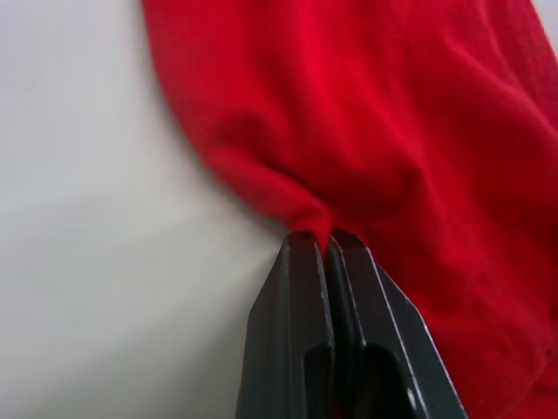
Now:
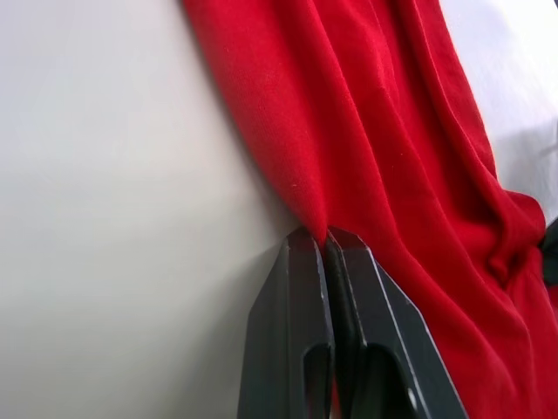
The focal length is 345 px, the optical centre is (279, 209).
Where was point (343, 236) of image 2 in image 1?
on the gripper
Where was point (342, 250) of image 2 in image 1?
on the gripper
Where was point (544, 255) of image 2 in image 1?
out of view
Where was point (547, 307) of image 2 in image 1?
out of view
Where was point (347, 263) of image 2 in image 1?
on the gripper
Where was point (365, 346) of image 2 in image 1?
on the gripper
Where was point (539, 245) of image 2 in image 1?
out of view
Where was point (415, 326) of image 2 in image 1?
on the gripper
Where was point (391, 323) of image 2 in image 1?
on the gripper
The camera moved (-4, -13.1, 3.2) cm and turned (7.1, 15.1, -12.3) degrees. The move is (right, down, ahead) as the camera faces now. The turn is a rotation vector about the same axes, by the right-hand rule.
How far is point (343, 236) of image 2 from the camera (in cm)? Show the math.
Same point in image 1: it moves with the camera, so can't triangulate
Depth ≈ 7.9 cm
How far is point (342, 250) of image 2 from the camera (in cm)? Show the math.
Same point in image 1: it moves with the camera, so can't triangulate
Depth ≈ 7.4 cm
